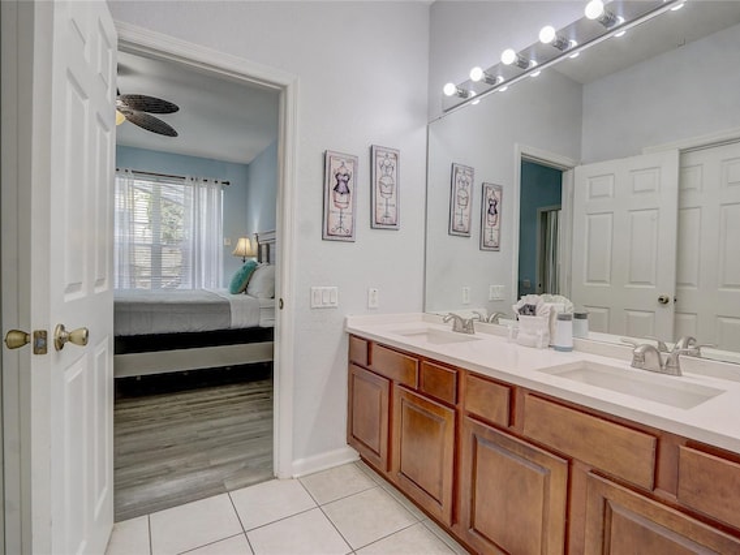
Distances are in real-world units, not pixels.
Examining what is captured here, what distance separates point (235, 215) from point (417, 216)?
4.74 meters

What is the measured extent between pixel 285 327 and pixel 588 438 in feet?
4.93

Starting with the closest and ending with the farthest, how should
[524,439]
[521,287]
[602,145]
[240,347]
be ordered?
[524,439], [602,145], [521,287], [240,347]

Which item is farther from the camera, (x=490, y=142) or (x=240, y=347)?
(x=240, y=347)

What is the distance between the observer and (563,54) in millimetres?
1804

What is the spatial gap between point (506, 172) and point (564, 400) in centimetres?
138

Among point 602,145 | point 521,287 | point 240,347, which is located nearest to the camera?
point 602,145

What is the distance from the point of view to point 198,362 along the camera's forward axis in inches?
147

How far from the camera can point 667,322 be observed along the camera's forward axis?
1.47m

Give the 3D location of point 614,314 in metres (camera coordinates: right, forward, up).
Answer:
(1.02, 1.64, -0.15)

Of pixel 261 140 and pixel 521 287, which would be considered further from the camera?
pixel 261 140

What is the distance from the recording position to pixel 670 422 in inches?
36.3

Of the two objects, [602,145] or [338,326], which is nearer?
[602,145]

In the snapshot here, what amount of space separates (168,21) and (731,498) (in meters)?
2.53

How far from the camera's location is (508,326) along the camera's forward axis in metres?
2.05

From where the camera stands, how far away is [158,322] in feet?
11.8

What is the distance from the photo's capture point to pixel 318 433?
2.29 metres

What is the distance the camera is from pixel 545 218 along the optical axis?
6.43ft

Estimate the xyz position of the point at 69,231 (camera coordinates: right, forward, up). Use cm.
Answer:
(-83, 114, 13)

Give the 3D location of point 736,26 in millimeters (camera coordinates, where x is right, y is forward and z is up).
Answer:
(1228, 1294, 839)

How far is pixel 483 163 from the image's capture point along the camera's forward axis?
7.53 feet

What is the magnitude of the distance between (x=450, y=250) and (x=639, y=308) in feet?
3.67

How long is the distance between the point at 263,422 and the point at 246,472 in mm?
677
